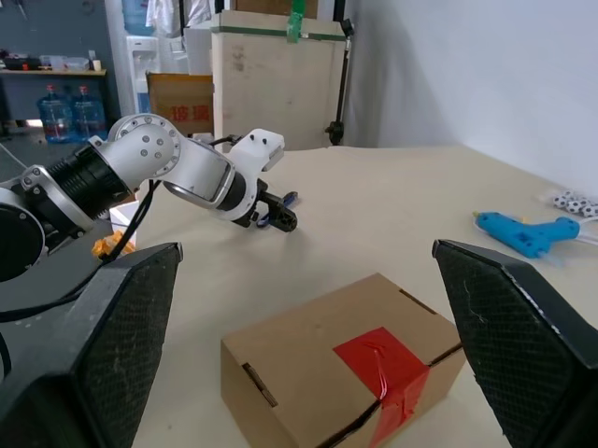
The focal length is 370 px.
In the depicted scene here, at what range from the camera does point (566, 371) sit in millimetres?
57

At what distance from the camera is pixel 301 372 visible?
215mm

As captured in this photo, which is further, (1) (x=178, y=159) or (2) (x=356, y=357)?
(1) (x=178, y=159)

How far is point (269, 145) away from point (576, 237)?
0.462m

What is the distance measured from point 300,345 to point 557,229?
448mm

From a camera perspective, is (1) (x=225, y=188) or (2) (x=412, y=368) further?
(1) (x=225, y=188)

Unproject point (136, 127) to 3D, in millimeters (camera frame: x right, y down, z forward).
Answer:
(-129, -81, 309)

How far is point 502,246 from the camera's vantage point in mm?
485

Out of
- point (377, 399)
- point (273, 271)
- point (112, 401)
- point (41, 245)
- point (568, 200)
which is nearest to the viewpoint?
point (112, 401)

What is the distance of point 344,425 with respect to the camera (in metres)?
0.186

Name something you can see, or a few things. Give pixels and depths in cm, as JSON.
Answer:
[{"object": "box", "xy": [347, 374], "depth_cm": 21.5}]

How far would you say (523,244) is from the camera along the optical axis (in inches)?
18.48

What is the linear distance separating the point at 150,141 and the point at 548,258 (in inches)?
19.21

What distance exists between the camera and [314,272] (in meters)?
0.413

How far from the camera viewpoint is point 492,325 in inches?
2.93

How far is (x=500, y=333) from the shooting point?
0.072 m

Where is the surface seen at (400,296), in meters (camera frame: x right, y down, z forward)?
(0.086, 0.057, 0.288)
